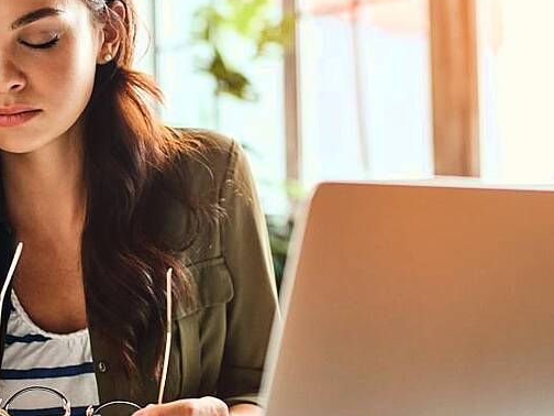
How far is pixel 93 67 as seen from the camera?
1.36 meters

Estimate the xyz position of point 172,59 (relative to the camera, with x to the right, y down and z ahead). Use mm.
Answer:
(-374, -527, 4004)

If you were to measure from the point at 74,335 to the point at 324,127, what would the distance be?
2.21 m

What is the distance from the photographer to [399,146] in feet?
10.3

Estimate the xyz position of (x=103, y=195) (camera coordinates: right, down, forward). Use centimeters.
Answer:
(-22, -2, 141)

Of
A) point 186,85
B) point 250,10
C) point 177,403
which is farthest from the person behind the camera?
point 186,85

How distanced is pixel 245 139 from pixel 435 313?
3.03 meters

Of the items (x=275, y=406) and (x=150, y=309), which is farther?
(x=150, y=309)

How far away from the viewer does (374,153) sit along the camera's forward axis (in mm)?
3244

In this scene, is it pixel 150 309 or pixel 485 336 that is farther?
pixel 150 309

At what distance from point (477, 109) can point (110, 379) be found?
6.02ft

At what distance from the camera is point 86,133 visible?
4.78 feet

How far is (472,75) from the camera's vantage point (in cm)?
291

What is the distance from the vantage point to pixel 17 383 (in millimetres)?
1271

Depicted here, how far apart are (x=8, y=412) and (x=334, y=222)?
0.79 meters

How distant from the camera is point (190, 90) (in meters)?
3.89

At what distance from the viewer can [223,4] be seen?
3619 mm

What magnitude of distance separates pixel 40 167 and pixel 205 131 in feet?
0.83

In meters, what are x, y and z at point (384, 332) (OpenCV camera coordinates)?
(0.06, 0.07, 0.62)

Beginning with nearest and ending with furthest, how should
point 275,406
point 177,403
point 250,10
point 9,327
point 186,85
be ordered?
point 275,406, point 177,403, point 9,327, point 250,10, point 186,85

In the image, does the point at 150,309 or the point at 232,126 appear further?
the point at 232,126

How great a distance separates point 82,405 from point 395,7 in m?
2.12

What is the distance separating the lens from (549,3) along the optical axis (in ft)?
8.99
